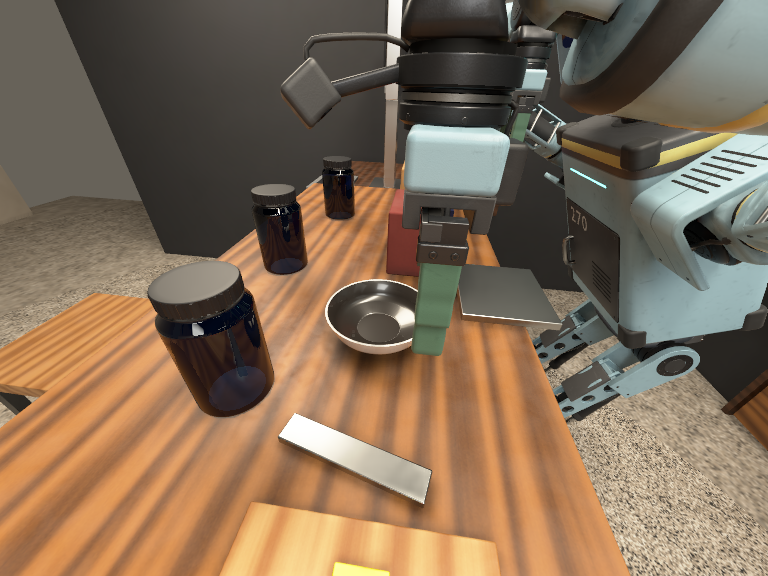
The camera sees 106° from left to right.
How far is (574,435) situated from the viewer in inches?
53.33

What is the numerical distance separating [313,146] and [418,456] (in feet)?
6.920

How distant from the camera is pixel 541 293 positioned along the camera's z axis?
602 millimetres

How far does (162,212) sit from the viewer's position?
8.016ft

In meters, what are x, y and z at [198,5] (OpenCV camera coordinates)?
(-1.067, -1.626, 1.661)

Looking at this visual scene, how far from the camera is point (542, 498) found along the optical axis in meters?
0.307

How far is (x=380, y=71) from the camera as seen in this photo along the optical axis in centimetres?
15.3

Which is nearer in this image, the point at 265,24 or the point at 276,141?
the point at 265,24

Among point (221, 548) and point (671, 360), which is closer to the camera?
point (221, 548)

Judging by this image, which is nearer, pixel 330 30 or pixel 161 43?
pixel 330 30

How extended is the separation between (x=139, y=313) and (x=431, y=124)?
1508 millimetres

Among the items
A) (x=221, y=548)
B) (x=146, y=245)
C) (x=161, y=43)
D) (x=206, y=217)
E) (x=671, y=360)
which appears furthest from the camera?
(x=146, y=245)

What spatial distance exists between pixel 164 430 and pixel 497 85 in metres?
0.475

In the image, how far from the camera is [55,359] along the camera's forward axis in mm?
999

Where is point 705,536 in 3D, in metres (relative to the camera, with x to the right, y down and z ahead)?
(1.173, 0.907, 1.053)

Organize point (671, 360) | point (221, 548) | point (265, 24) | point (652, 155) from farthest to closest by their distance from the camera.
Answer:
point (265, 24) > point (671, 360) > point (652, 155) > point (221, 548)

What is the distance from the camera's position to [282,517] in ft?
0.912

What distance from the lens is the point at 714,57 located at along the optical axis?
3.96 inches

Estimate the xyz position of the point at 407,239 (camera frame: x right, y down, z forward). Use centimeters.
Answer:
(5.0, -10.4, 61.9)

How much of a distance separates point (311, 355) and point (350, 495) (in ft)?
0.686

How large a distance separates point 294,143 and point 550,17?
218.2 centimetres

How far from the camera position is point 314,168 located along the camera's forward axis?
208.6cm

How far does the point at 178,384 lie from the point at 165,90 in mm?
2404
